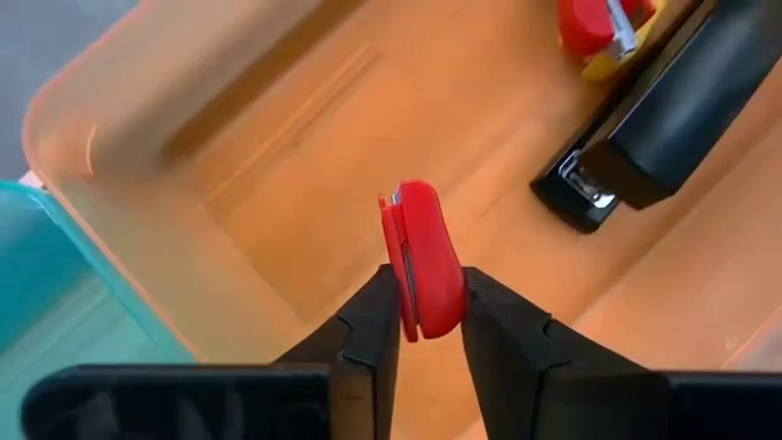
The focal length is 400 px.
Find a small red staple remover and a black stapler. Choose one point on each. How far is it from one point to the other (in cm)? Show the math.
Small red staple remover: pixel (420, 259), depth ~ 9.4 cm
Black stapler: pixel (661, 122), depth ~ 12.1 cm
Offset across the image ~ 8.6 cm
Depth offset = 12.1 - 9.4 = 2.7 cm
Total distance = sqrt(offset across the image**2 + depth offset**2) = sqrt(8.6**2 + 2.7**2) = 9.0 cm
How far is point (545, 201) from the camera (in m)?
0.166
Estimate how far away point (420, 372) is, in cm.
16.2
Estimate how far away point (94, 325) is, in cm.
16.9
